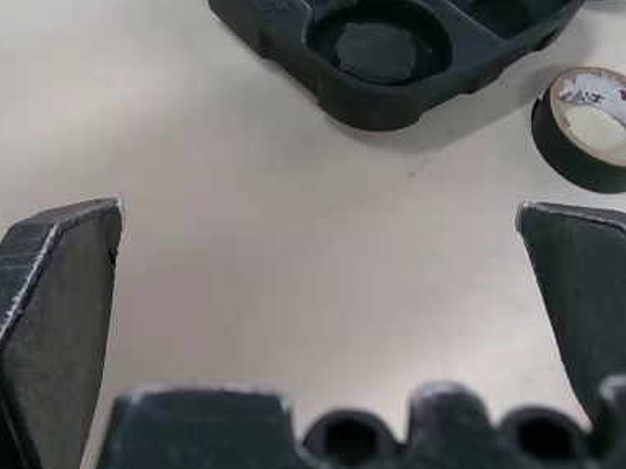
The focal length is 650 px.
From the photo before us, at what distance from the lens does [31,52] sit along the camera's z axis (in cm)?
24.9

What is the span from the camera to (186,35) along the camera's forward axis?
260 mm

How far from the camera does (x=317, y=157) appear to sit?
23.3 centimetres

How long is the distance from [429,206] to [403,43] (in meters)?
0.072

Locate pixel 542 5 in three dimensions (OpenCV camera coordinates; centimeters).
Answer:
(9.8, -9.9, 27.5)

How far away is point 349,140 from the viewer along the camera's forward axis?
238 millimetres

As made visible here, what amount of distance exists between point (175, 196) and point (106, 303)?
0.129 meters

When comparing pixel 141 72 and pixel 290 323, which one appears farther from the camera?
pixel 141 72

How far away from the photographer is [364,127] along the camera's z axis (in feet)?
0.787

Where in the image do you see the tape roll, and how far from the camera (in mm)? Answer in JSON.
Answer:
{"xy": [602, 129], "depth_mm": 243}

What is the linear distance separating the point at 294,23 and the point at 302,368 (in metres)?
0.135

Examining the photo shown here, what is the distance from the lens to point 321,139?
0.237 m

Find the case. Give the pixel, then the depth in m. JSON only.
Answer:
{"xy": [305, 59], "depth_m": 0.236}

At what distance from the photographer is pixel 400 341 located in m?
0.199

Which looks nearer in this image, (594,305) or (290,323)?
(594,305)

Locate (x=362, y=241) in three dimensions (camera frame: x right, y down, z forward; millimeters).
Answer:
(16, 2, 216)

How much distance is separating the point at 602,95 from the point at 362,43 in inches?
3.71

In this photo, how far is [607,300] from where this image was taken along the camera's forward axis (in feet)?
0.268
